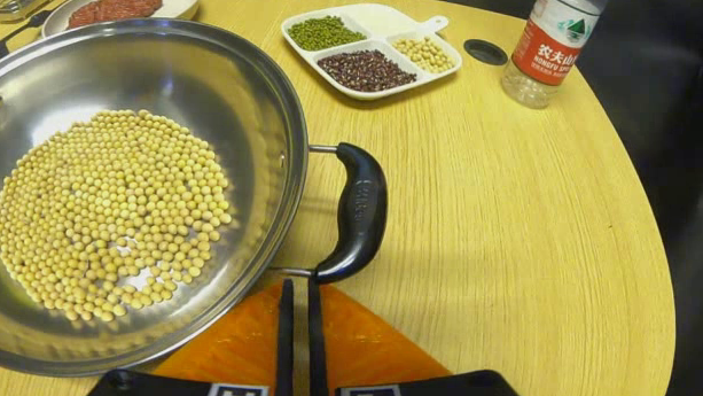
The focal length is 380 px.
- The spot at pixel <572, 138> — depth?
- 31.0 cm
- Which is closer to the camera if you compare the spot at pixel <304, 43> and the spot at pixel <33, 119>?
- the spot at pixel <33, 119>
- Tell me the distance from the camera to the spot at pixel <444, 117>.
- 30.6 cm
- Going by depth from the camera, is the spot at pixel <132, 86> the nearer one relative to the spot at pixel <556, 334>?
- nope
